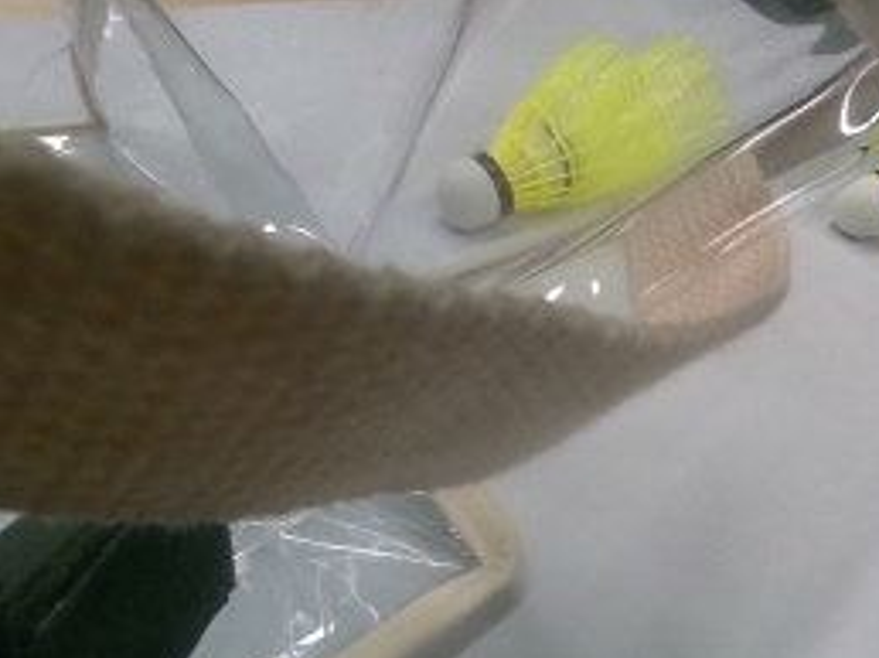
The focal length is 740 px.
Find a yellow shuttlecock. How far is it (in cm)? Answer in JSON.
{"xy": [618, 117], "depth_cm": 27.4}
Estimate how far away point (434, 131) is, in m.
0.33
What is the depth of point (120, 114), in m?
0.29
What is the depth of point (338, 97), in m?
0.33
